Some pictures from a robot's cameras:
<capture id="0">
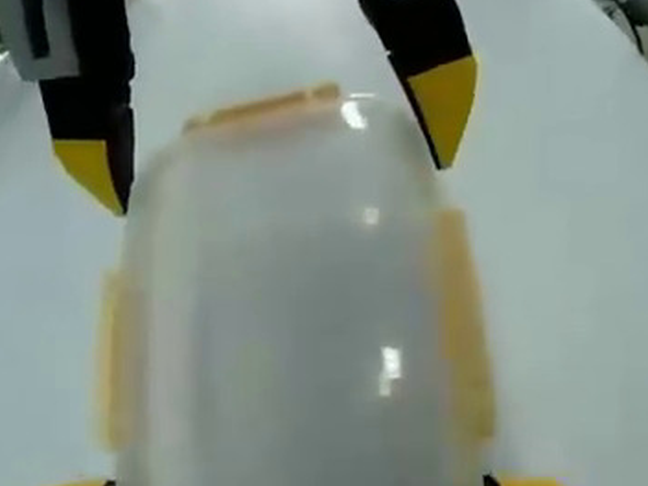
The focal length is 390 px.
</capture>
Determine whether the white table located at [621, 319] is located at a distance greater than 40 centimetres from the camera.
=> No
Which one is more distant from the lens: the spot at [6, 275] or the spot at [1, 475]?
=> spot at [6, 275]
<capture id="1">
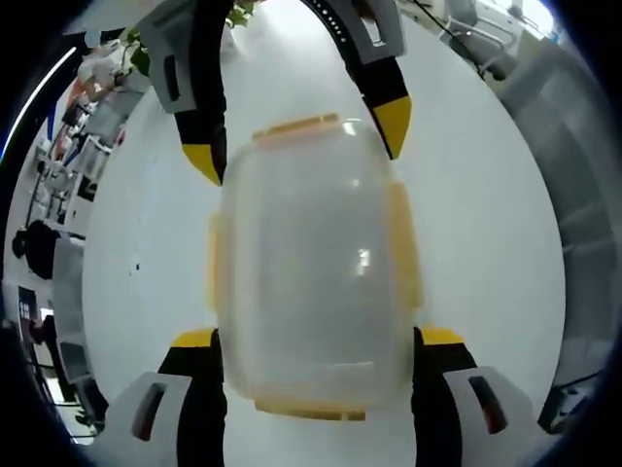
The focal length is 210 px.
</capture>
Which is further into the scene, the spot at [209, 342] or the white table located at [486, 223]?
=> white table located at [486, 223]
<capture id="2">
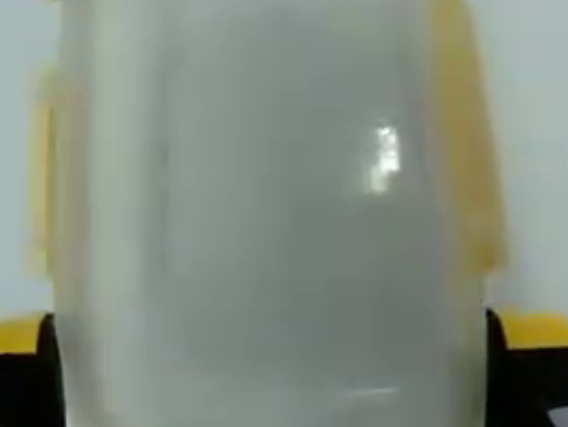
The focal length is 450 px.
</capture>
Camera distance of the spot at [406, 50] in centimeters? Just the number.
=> 13.6
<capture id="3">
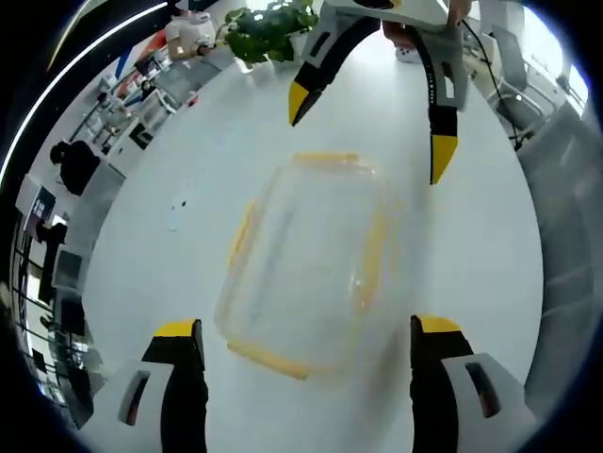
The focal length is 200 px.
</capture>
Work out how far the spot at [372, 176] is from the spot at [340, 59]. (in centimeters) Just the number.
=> 15.3
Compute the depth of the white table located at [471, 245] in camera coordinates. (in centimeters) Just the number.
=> 16.9
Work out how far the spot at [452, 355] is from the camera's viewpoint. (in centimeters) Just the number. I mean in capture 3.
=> 5.4
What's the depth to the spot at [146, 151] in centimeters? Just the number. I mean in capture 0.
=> 25.2
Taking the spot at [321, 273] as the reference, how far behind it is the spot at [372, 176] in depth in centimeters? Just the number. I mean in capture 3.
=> 3.5
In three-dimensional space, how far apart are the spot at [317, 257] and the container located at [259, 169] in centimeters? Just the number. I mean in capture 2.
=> 3.3
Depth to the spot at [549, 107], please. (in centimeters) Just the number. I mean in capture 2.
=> 15.1
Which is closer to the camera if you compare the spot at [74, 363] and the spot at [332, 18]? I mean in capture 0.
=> spot at [74, 363]
